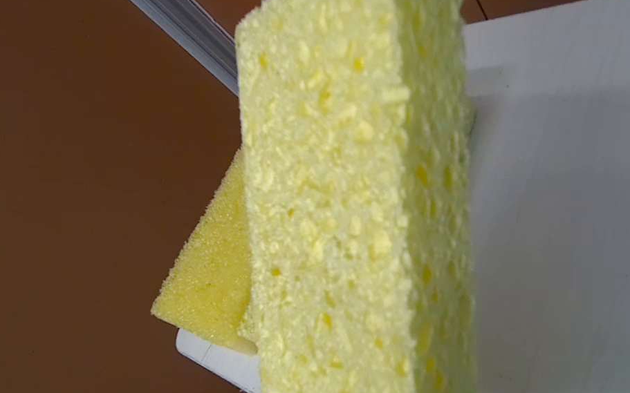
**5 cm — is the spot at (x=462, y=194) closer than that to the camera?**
Nope.

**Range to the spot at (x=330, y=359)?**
10.2 cm.

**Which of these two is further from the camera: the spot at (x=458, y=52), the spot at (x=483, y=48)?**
The spot at (x=483, y=48).

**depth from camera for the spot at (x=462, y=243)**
8.7 cm.

